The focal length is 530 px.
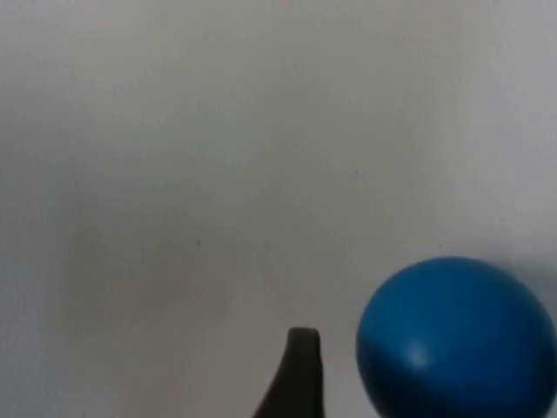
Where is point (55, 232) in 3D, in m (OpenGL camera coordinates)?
(-0.059, -0.002, -0.143)

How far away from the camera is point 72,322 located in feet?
0.479

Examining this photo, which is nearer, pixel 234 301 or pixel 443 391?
pixel 443 391

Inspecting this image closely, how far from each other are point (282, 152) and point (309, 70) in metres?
0.022

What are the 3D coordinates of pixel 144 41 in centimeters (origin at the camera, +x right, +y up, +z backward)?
(-3.4, 4.7, -13.6)

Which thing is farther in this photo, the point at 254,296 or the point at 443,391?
the point at 254,296

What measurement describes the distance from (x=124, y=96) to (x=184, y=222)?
36 mm

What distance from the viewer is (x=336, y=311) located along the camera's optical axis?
14.5 cm

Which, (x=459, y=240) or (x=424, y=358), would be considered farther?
(x=459, y=240)

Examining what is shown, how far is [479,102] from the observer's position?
13.8 cm

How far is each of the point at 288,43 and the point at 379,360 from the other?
0.265 ft

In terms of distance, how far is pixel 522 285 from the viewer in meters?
0.115

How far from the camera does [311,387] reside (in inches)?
3.56

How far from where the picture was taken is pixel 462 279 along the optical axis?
0.358 ft

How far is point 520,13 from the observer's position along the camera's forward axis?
0.135 meters

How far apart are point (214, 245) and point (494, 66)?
86mm

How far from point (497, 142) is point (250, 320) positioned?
0.081 metres

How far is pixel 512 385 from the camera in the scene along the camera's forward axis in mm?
104

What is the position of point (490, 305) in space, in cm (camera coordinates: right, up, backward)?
(4.2, -1.6, -10.6)

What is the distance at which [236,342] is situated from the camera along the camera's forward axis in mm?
147

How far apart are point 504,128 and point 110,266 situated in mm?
110
